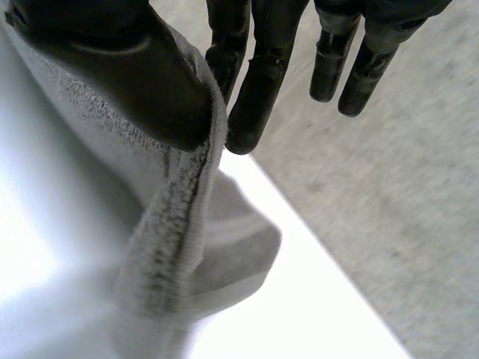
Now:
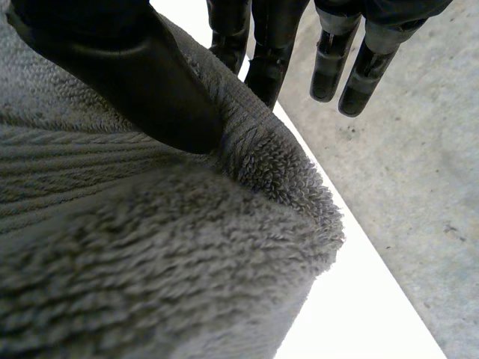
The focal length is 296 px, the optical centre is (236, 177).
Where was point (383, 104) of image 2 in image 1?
[337, 164]
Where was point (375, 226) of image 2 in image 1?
[343, 257]
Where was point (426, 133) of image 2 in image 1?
[369, 185]
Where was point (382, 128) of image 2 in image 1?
[338, 182]
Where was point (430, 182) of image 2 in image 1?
[377, 221]
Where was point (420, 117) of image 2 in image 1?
[364, 173]
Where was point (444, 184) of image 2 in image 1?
[386, 221]
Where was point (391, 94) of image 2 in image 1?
[341, 157]
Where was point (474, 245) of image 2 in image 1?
[413, 264]
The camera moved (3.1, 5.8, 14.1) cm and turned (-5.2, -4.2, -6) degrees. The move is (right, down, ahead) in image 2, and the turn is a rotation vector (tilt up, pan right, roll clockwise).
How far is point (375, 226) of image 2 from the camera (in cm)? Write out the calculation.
Match in image 1: (343, 257)
Lens distortion: small
Corrected for the turn = (343, 257) rotated by (5.2, 4.2, 6) degrees = (358, 243)
Disparity in x = 358 - 375 = -17 px
Pixels from centre = 358 - 236 = 122 px
Depth = (focal length * move right - pixels from centre * move ahead) / disparity = (296 * 3.1 - 122 * 14.1) / (-17) = (917.6 - 1720.2) / (-17) = -802.6 / (-17) = 47.2 cm
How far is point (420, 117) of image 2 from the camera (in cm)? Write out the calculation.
Match in image 1: (364, 173)
Lens distortion: small
Corrected for the turn = (364, 173) rotated by (5.2, 4.2, 6) degrees = (392, 161)
Disparity in y = 161 - 117 = 44 px
Pixels from centre = 161 - 177 = -16 px
Depth = (focal length * move down - pixels from centre * move ahead) / disparity = (296 * 5.8 - (-16) * 14.1) / 44 = (1716.8 - (-225.6)) / 44 = 1942.4 / 44 = 44.1 cm
